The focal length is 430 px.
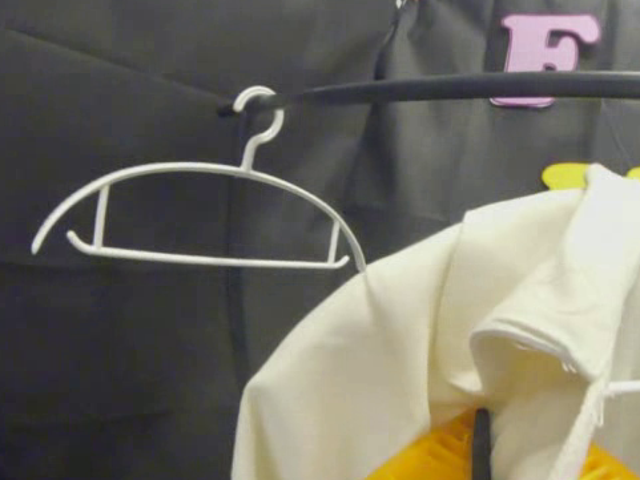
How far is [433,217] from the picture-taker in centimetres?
104.2

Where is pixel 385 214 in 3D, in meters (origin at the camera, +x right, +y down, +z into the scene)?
(0.173, -0.076, 1.122)

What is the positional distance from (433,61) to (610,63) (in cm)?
53.7

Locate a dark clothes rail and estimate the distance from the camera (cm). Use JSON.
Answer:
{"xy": [576, 87], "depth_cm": 20.5}

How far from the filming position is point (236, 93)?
0.919m

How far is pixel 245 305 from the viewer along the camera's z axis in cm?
99.8

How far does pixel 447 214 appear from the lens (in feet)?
3.341

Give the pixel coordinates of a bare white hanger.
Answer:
(188, 209)

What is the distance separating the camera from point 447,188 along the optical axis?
103.3 centimetres

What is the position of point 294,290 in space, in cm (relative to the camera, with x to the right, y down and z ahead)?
(-6.9, 14.2, 107.3)

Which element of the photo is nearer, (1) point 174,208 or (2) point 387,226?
(1) point 174,208

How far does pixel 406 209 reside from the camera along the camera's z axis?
3.571 ft

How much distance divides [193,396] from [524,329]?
993mm

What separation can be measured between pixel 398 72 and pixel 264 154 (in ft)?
1.868

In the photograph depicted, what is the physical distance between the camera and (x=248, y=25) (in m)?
0.888

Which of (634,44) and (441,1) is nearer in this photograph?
(634,44)

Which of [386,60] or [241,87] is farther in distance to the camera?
[386,60]

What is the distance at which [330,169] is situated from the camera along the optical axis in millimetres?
1152

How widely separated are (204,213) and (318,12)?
2.275 ft
